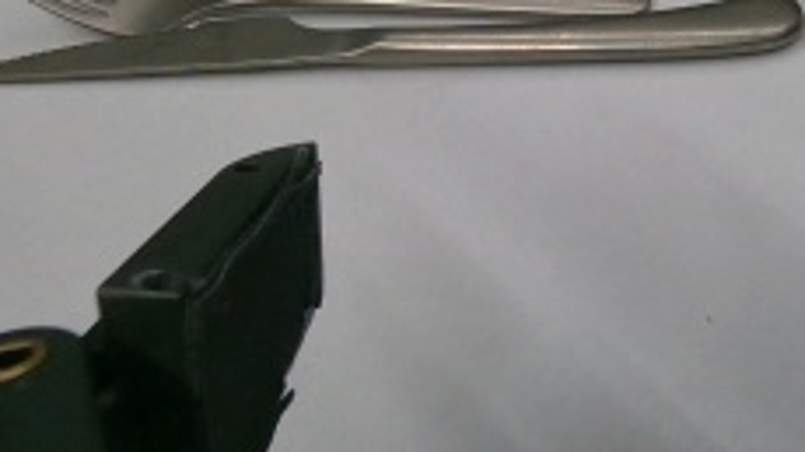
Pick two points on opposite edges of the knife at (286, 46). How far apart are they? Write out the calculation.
True size ≈ 21.4 cm
Opposite edges: (4, 60), (798, 23)
Apparent size = √((798 − 4)² + (60 − 23)²) = 795 px
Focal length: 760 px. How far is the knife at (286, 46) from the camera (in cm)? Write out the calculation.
Distance from the camera = focal length × true size ÷ apparent size = 760 × 21.4 ÷ 795 = 20.5 cm
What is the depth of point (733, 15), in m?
0.189
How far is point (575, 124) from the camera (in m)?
0.176
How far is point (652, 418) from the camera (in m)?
0.128
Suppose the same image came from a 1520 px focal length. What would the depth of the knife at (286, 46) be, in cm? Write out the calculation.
Distance from the camera = focal length × true size ÷ apparent size = 1520 × 21.4 ÷ 795 = 40.9 cm
